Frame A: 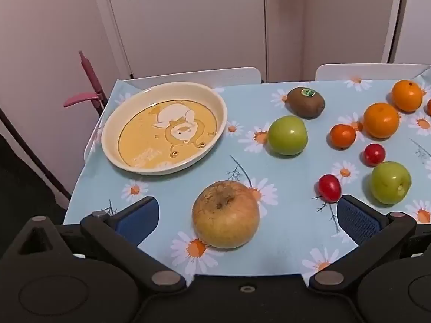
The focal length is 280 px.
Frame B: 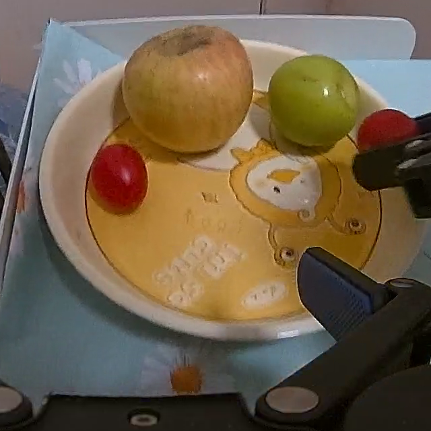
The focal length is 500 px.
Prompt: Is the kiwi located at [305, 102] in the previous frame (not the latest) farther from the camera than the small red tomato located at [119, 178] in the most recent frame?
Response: yep

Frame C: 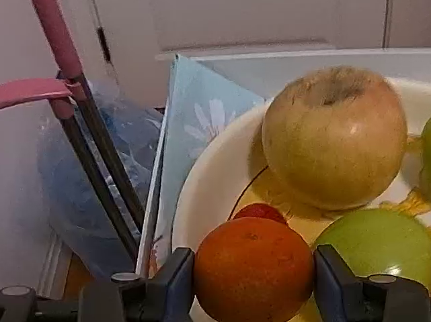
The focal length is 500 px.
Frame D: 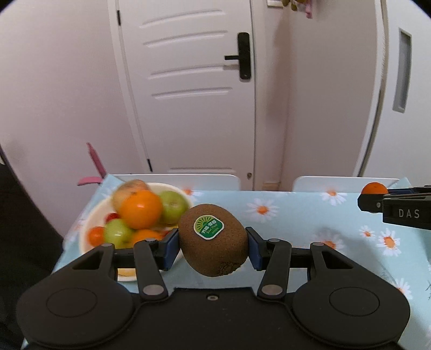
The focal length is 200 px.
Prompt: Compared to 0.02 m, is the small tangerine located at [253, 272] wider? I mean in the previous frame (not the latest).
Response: yep

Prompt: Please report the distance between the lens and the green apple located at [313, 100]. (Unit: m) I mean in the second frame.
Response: 0.258

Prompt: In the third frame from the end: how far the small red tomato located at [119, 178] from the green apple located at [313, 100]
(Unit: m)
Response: 0.111

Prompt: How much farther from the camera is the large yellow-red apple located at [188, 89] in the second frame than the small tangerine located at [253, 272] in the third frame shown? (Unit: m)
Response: 0.116

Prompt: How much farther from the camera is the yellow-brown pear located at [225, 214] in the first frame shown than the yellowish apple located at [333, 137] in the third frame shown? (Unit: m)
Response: 0.042

